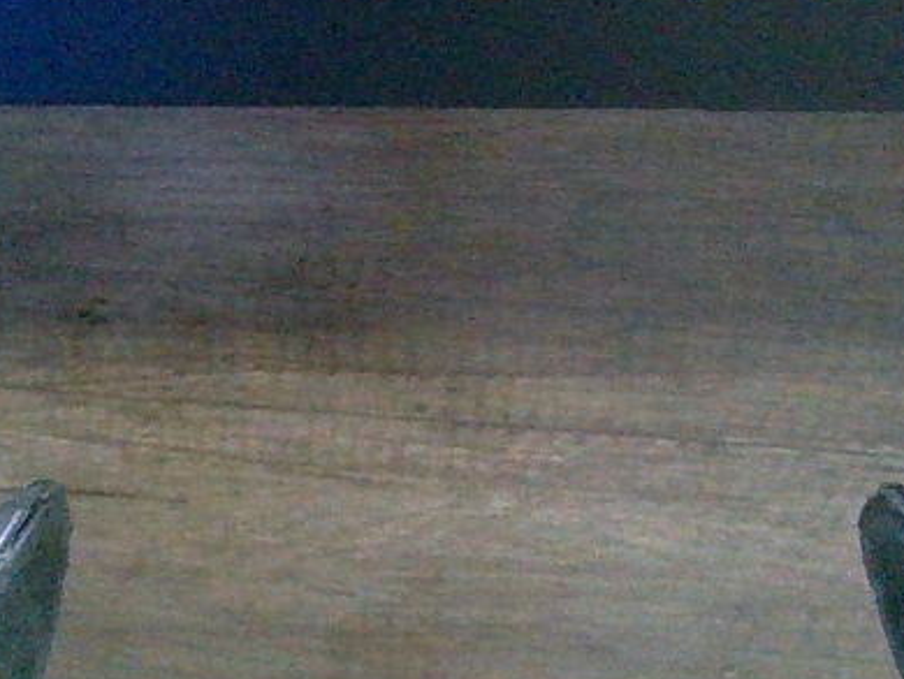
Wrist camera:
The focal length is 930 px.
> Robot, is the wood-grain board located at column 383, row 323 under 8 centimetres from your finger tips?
no
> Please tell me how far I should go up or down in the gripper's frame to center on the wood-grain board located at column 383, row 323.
down by 5.9 centimetres
